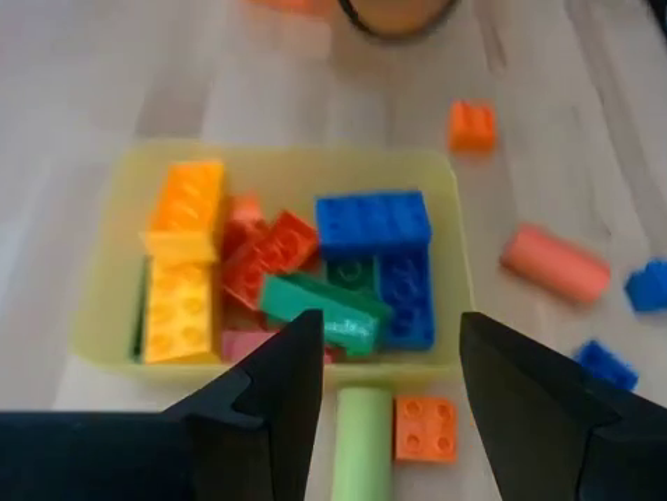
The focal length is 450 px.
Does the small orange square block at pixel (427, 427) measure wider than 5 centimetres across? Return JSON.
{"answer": false}
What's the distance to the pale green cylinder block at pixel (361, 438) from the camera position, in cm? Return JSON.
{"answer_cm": 22.2}
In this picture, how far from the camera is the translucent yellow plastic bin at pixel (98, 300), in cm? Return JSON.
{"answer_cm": 21.9}
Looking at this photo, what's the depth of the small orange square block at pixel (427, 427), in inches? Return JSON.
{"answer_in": 9.0}
